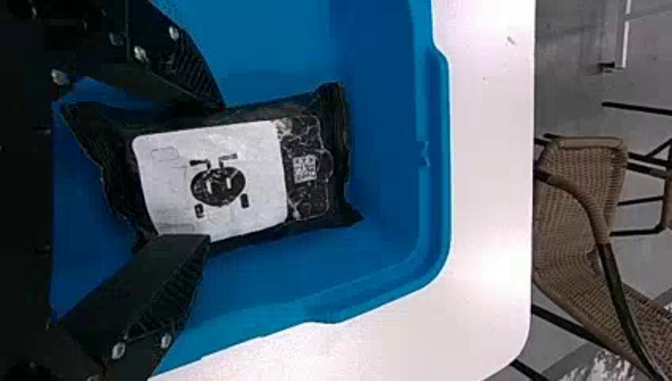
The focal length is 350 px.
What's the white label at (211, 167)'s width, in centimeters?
Approximately 6.6 centimeters.
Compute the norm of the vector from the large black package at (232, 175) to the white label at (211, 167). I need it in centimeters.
Around 1.1 centimeters.
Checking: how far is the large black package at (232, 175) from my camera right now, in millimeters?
Approximately 169 millimeters.
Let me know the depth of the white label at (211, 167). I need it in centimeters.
16.3 centimeters.
